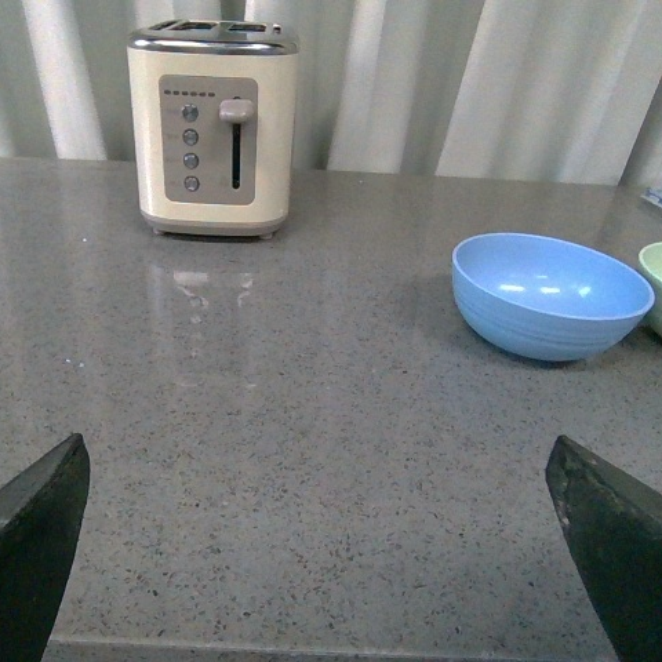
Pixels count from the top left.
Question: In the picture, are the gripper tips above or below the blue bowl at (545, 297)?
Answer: below

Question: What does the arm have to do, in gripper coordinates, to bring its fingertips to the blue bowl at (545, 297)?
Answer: right 217 millimetres; down 119 millimetres; forward 315 millimetres

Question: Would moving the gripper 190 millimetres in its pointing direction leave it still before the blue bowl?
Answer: yes

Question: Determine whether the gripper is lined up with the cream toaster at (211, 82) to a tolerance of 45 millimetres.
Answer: no

